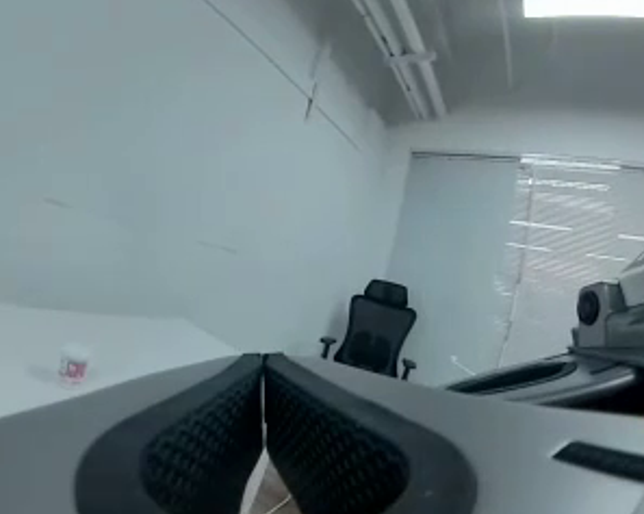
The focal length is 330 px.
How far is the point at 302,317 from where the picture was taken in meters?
2.351

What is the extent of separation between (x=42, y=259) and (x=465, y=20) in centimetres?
355.6

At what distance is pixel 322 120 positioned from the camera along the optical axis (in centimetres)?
207.0

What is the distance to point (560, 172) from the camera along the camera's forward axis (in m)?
2.373

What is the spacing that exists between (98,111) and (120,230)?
1.497ft

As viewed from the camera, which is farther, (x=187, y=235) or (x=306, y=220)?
(x=306, y=220)

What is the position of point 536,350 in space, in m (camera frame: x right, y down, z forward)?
(1.604, 0.732, 2.334)

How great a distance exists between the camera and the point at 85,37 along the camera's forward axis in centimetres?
76.2

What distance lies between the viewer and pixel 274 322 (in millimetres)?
2074

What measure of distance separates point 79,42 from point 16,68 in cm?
23.9

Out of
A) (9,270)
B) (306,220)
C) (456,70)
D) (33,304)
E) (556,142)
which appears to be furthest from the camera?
(456,70)

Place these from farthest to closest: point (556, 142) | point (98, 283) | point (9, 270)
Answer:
point (556, 142) → point (98, 283) → point (9, 270)

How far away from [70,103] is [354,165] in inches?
82.27

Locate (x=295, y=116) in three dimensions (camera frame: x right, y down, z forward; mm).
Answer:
(-139, -841, 1834)

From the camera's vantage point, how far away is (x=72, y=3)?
67.9cm

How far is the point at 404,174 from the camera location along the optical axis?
290.9 cm

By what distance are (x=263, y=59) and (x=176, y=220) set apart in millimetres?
975

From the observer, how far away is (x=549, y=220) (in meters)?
2.386

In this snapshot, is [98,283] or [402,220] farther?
[402,220]

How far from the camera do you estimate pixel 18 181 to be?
731 millimetres

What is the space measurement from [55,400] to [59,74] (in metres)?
0.977

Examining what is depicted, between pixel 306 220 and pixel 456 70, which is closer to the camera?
pixel 306 220

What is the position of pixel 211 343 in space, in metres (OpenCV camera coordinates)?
(-0.362, 0.302, 1.066)
